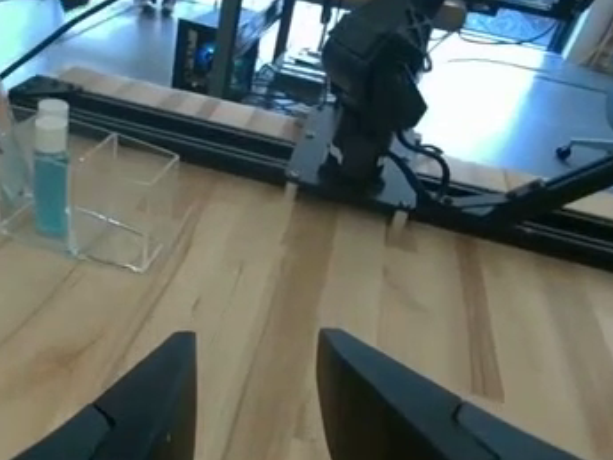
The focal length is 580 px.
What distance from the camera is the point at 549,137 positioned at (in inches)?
132.82

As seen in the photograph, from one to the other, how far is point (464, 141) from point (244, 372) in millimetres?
2900

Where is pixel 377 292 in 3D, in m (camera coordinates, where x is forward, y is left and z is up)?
(0.472, -0.054, -0.050)

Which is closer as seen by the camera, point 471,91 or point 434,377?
point 434,377

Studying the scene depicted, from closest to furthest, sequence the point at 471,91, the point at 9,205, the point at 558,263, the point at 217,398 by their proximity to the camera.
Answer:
the point at 217,398 → the point at 9,205 → the point at 558,263 → the point at 471,91

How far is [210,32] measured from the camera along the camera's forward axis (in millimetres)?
2266

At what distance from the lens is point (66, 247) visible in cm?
42.5

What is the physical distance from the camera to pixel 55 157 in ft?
1.28

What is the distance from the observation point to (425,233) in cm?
56.6

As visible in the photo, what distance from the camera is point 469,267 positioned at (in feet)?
1.75

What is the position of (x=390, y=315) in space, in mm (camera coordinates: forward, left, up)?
(452, -61, -65)

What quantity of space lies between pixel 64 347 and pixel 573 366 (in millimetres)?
360

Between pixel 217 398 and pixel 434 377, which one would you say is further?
pixel 434 377

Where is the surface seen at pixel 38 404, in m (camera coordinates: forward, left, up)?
(0.305, 0.152, -0.099)

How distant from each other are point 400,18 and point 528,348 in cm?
28.6

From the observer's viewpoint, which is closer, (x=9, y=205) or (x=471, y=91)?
(x=9, y=205)

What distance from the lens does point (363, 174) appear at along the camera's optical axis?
1.879 ft

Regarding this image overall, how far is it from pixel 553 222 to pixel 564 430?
0.26 m

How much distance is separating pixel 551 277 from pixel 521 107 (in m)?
3.45

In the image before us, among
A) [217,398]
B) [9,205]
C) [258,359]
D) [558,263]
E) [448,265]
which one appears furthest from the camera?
[558,263]

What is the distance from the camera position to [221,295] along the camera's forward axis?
423 mm

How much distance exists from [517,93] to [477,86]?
0.27 metres

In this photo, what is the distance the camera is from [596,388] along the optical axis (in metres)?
0.44
